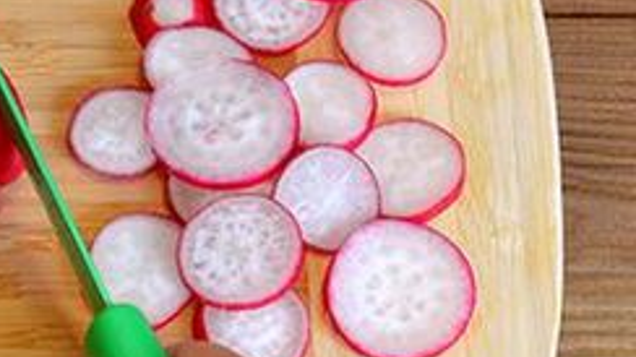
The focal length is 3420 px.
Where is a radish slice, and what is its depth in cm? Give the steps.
Position in the image: (400, 293)
Endpoints: (329, 269), (470, 316)
Span in the image = √((470 - 329)² + (316 - 269)²) = 149 px
True span ≈ 3.7 cm
Distance = focal length · true span / span in the image = 3420 · 3.7 / 149 = 84.9 cm
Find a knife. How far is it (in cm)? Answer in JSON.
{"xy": [110, 321], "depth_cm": 83.2}
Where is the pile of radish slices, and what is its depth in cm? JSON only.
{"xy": [280, 136], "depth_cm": 87.0}
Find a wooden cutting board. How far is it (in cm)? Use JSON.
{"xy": [53, 19], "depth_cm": 89.2}
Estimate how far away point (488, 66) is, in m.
0.888
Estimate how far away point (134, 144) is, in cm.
87.6
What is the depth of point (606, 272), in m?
0.888
